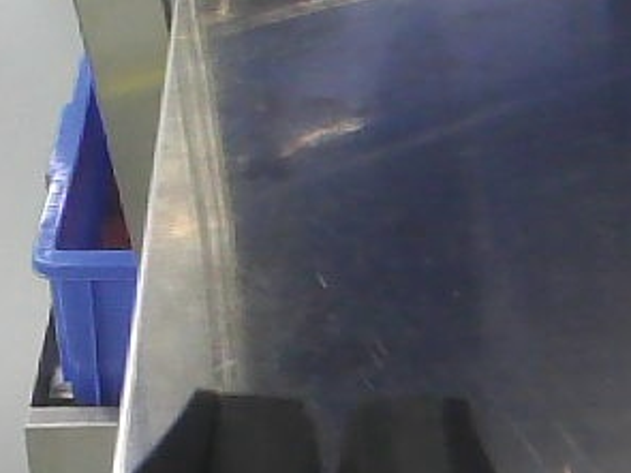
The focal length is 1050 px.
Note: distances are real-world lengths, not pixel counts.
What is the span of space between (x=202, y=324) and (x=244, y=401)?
170 millimetres

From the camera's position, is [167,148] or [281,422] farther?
[167,148]

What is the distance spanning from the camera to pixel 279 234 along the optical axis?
0.313 m

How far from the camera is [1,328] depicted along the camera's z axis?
4.566 ft

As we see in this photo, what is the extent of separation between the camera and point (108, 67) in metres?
0.589

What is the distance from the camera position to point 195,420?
0.354ft

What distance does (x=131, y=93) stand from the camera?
1.970ft

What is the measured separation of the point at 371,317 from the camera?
0.280 meters

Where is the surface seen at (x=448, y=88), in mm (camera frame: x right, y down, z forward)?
(48, -54, 387)

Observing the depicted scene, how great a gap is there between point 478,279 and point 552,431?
6.1cm

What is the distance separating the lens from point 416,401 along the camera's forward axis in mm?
111

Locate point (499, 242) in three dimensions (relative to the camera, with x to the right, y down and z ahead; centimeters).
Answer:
(5.3, 0.2, 30.8)

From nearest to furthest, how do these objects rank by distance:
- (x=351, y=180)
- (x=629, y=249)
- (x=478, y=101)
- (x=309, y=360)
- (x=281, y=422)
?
(x=281, y=422), (x=309, y=360), (x=629, y=249), (x=351, y=180), (x=478, y=101)

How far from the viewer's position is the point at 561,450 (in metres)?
0.237

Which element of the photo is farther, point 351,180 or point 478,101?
point 478,101

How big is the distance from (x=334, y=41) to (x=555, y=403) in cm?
21.4

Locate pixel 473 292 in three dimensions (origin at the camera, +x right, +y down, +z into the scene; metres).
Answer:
(0.043, 0.015, 0.288)

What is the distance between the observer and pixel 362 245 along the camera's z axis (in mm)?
308

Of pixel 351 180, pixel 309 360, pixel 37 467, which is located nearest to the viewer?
pixel 309 360

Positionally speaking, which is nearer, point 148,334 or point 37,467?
point 148,334

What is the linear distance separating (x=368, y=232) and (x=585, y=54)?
0.143m

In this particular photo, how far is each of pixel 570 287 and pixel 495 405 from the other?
5.3 cm

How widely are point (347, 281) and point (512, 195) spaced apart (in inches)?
2.64
